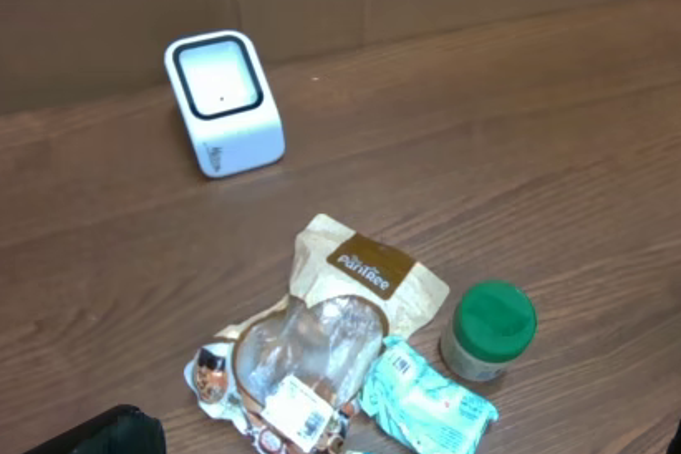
Swinging the camera to the right, is the green-lidded jar seen at x=487, y=335 lost from view earlier or later than the middle of the current shot?
Answer: later
Suppose a fan blew on the green-lidded jar seen at x=487, y=335 from the side that faces the centre of the picture. Which way would it get pushed, right or left?
Answer: right
Scanning upward from the bottom edge of the image, which of the green-lidded jar seen at x=487, y=335 or the teal packet seen at x=429, y=411 do you hit first?
Answer: the teal packet
